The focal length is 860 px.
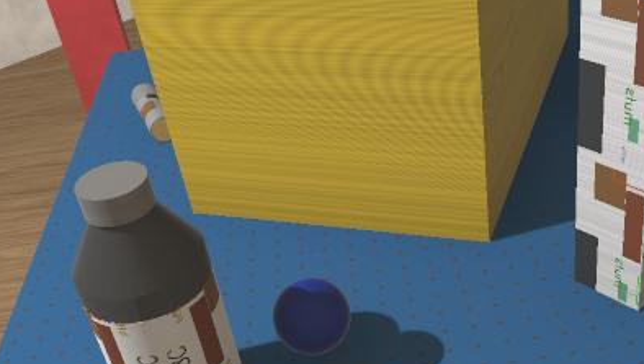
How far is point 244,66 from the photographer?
0.499 metres

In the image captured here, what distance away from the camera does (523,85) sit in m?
0.562

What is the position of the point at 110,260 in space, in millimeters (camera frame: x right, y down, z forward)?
(-86, 33, 360)

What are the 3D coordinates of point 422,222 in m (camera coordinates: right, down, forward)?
(0.060, 0.025, 0.513)

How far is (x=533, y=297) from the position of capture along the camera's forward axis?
17.87 inches

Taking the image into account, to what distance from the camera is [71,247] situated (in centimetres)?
56.7

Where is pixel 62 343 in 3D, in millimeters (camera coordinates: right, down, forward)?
(-143, 90, 485)

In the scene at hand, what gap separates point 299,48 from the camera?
1.571 feet

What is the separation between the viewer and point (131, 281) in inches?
14.13

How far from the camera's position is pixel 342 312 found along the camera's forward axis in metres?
0.427

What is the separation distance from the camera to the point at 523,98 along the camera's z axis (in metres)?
0.566

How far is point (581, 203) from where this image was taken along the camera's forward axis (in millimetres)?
430
